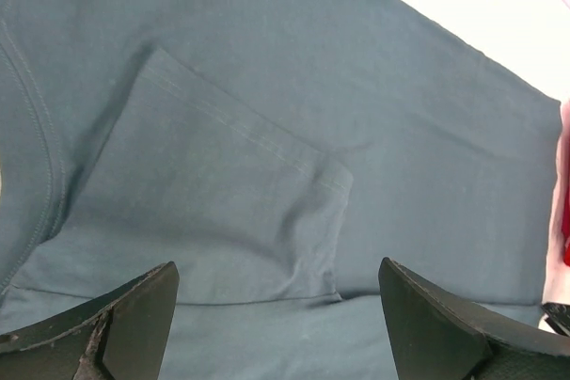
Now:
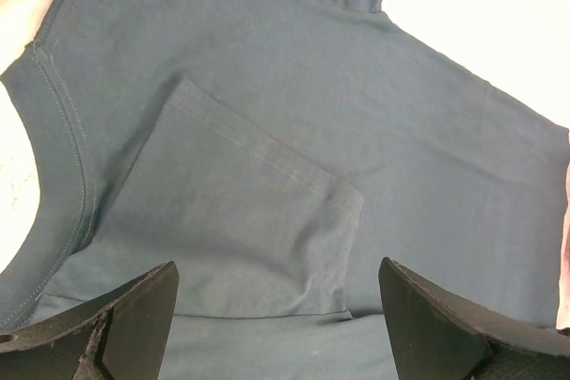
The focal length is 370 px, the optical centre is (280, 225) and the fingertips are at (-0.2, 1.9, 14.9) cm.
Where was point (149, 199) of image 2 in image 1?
[123, 182]
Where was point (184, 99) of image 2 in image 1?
[159, 72]
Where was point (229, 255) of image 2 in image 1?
[212, 239]
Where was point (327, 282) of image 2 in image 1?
[316, 264]
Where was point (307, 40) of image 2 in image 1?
[291, 6]
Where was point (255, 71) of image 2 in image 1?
[236, 40]
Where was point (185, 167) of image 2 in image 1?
[162, 147]
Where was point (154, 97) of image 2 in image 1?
[125, 69]
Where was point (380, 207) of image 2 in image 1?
[370, 185]
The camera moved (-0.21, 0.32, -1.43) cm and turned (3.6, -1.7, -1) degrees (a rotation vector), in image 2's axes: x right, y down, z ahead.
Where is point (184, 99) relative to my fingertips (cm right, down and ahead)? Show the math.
In image 1: (159, 72)
Lens distortion: small
With the camera's turn undone = (159, 72) rotated by (-3.6, 1.7, 1) degrees = (176, 98)
Disparity in x = 176 - 184 = -8 px, too small to triangulate
Depth: about 27.1 cm
Right of the camera = (x - centre x) * depth / focal length = (184 - 280) * 27.1 / 370 = -7.0 cm
Down from the camera = (y - centre y) * depth / focal length = (99 - 225) * 27.1 / 370 = -9.2 cm
From the fingertips = (right, down, depth) - fingertips = (-7.0, -9.2, 27.1) - (-0.2, 1.9, 14.9) = (-6.8, -11.1, 12.2) cm
Would the fingertips close on that exact spot? no
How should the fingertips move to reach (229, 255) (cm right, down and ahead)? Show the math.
In image 1: (212, 239)
Lens distortion: small
With the camera's turn undone = (212, 239) rotated by (-3.6, 1.7, 1) degrees = (223, 261)
Disparity in x = 223 - 229 = -6 px, too small to triangulate
Depth: about 28.6 cm
Right of the camera = (x - centre x) * depth / focal length = (229 - 280) * 28.6 / 370 = -3.9 cm
Down from the camera = (y - centre y) * depth / focal length = (255 - 225) * 28.6 / 370 = 2.3 cm
From the fingertips = (right, down, depth) - fingertips = (-3.9, 2.3, 28.6) - (-0.2, 1.9, 14.9) = (-3.7, 0.4, 13.7) cm
Would the fingertips close on that exact spot? no
